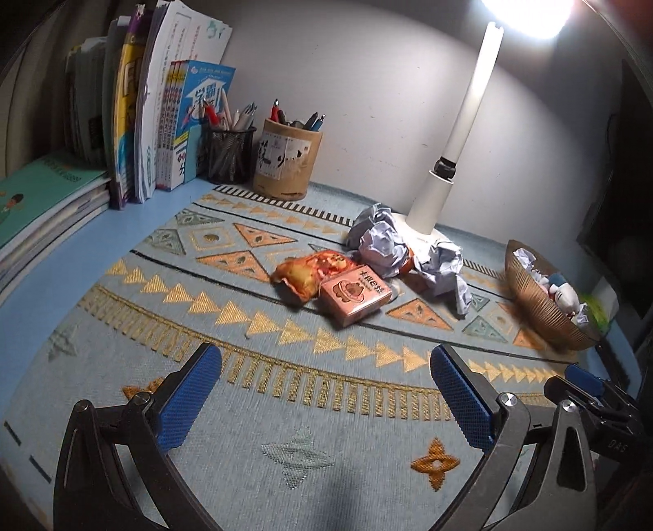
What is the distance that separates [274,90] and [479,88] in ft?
1.127

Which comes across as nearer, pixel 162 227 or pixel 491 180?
pixel 162 227

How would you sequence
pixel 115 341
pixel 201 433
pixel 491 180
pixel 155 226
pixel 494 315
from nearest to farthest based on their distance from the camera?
pixel 201 433, pixel 115 341, pixel 155 226, pixel 494 315, pixel 491 180

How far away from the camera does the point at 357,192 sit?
1.484ft

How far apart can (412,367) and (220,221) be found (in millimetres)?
274

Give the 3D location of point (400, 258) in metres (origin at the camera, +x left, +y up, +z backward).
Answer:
(-0.081, 0.015, -0.256)

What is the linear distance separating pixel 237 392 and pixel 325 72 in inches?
18.25

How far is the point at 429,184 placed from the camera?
352 millimetres

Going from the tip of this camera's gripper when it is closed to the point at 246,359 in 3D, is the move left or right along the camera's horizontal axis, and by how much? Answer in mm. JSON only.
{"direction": "left", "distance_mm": 55}

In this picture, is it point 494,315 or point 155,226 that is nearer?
point 155,226

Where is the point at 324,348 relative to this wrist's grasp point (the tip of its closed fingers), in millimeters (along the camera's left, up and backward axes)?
(-1, -25, -63)

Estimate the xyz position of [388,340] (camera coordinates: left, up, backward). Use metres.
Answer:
(-0.058, -0.061, -0.217)

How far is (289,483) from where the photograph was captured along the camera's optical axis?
4.18 inches

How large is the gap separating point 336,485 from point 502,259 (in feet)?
1.793

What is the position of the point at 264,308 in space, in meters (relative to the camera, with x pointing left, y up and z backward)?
(0.051, -0.031, -0.209)

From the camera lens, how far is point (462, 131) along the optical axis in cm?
29.4

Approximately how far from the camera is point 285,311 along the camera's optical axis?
21.3cm

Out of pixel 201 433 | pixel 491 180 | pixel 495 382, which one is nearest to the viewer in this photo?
pixel 201 433

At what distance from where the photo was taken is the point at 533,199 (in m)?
0.388

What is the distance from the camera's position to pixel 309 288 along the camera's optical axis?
0.216 m

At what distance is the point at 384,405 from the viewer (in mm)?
163

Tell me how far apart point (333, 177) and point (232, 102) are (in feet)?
0.807

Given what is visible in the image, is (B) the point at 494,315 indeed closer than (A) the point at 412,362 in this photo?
No

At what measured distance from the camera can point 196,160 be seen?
1.194 ft

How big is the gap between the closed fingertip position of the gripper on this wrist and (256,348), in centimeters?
7.1

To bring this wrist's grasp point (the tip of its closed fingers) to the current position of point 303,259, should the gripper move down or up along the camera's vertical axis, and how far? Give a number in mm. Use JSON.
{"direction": "up", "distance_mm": 47}

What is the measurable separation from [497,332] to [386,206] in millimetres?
301
